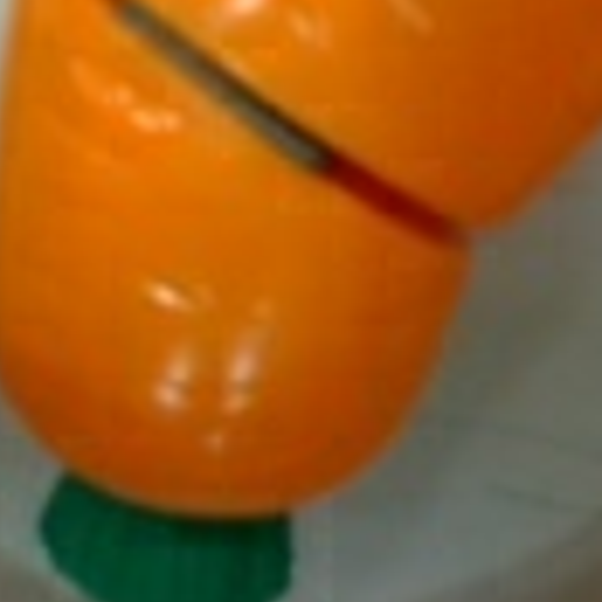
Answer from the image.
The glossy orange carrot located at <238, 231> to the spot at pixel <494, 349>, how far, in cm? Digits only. 4.3
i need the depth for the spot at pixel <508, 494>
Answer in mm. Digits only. 100
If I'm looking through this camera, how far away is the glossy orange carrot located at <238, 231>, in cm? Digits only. 6.0
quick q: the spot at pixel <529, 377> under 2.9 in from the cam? No.
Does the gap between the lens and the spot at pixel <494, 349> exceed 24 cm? No.
